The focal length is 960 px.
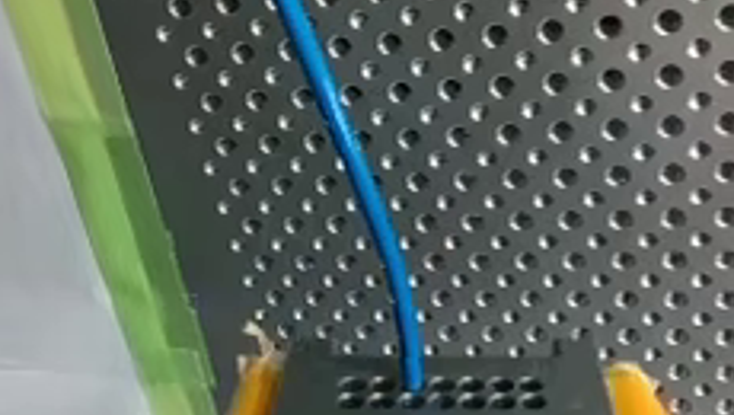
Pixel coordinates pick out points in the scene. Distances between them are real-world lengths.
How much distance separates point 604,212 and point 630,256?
0.086 feet

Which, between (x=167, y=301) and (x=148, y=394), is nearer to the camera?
(x=167, y=301)

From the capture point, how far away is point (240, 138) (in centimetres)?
40.6

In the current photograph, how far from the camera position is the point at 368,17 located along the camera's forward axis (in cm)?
36.0

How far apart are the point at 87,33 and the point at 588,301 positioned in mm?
233

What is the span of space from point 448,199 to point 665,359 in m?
0.119

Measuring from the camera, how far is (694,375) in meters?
0.410

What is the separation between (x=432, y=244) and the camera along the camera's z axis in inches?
16.08

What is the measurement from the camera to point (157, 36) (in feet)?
1.278

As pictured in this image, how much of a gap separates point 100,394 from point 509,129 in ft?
0.940

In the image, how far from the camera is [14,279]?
1.645 feet

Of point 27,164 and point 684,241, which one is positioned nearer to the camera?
point 684,241

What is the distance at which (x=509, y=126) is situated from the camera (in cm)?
37.2

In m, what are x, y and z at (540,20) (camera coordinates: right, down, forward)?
(0.062, -0.066, 0.342)

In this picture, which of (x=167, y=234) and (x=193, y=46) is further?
(x=167, y=234)

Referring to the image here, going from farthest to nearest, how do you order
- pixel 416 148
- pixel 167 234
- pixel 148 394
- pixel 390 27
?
1. pixel 148 394
2. pixel 167 234
3. pixel 416 148
4. pixel 390 27

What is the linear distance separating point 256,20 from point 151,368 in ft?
0.699

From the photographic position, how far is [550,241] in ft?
1.299

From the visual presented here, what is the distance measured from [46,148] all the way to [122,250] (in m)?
0.058

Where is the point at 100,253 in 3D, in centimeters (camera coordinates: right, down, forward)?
(-12.6, 2.2, 46.6)

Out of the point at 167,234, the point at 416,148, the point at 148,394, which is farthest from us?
the point at 148,394

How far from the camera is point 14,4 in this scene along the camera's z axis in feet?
1.313

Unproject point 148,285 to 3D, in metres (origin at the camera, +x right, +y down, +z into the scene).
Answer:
(-0.105, 0.038, 0.468)
